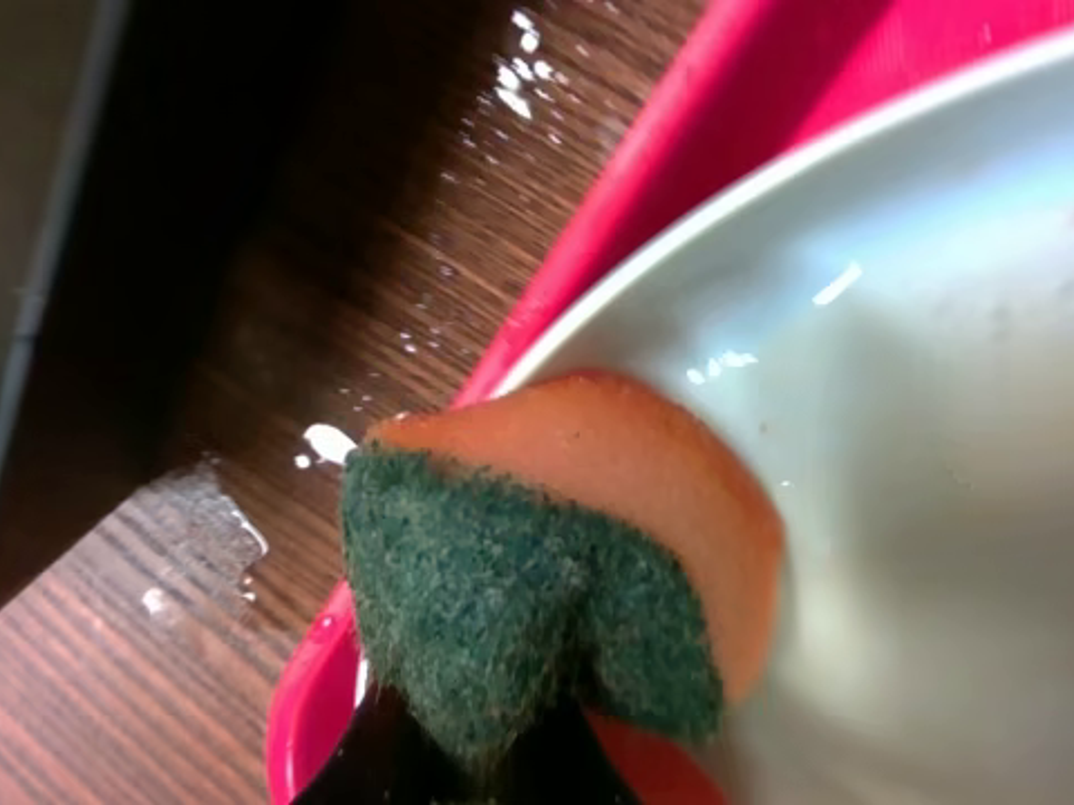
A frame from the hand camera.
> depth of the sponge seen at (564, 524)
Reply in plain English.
From the lens, the sponge seen at (564, 524) is about 7.4 cm away.
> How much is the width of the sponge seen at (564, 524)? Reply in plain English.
The estimated width of the sponge seen at (564, 524) is 3.5 cm.
